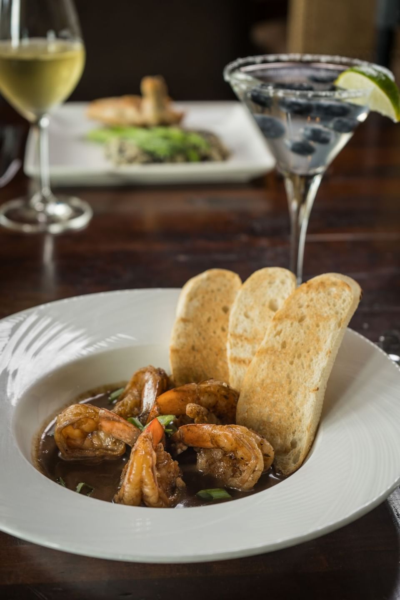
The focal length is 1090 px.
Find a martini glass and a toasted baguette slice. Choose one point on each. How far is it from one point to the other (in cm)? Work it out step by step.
Martini glass: at (301, 122), depth ≈ 77.5 cm
Toasted baguette slice: at (297, 366), depth ≈ 65.2 cm
Offset across the image ≈ 16.7 cm
Depth offset = 77.5 − 65.2 = 12.3 cm
Distance = √(offset across the image² + depth offset²) = √(16.7² + 12.3²) = 20.7 cm
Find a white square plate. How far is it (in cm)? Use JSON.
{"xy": [103, 172], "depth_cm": 109.2}
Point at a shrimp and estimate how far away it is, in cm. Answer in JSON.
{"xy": [228, 452], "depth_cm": 60.4}
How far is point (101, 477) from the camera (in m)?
0.612
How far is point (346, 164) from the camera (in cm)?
119.9
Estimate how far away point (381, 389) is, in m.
0.648
